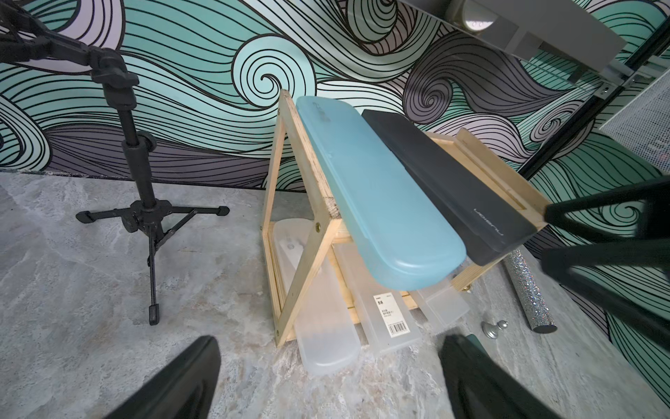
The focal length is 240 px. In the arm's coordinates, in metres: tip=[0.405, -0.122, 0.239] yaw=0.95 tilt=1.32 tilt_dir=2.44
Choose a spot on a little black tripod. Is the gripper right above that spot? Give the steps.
Little black tripod: pixel (145, 224)
Spot straight below the gripper: below the picture
Error right in the picture ≈ -0.187 m
Error up in the picture ≈ 0.166 m
Picture right, in the arm's axes = (cos(yaw), sin(yaw)) = (cos(0.95), sin(0.95)) = (0.582, 0.813)
Picture up, in the arm's axes = (-sin(yaw), cos(yaw)) = (-0.813, 0.582)
Move = error right × picture right + error up × picture up = -0.187 × (0.582, 0.813) + 0.166 × (-0.813, 0.582) = (-0.244, -0.055) m
Target = tip + move = (0.405, -0.122) + (-0.244, -0.055) = (0.161, -0.177) m
Distance to move = √((-0.244)² + (-0.055)²) = 0.250 m
Lined up (within 0.02 m)? 0.250 ≥ 0.02, so no
